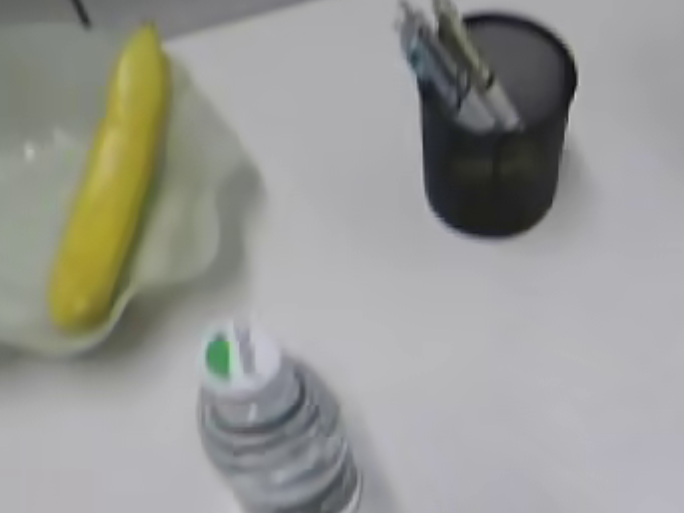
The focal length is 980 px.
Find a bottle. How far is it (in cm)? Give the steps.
Location: (274, 436)
Edges: (217, 469), (326, 391)
Size in the image = √((326 - 217)² + (469 - 391)²) = 134 px
Actual size ≈ 5.3 cm
Distance = focal length × actual size / size in the image = 980 × 5.3 / 134 = 38.8 cm
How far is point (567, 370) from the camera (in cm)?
53.3
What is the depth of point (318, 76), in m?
0.61
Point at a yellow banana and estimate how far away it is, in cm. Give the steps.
Location: (110, 202)
Edges: (69, 333), (159, 37)
Size in the image = √((159 - 69)² + (333 - 37)²) = 309 px
Actual size ≈ 16.9 cm
Distance = focal length × actual size / size in the image = 980 × 16.9 / 309 = 53.6 cm
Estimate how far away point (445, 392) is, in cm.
52.5
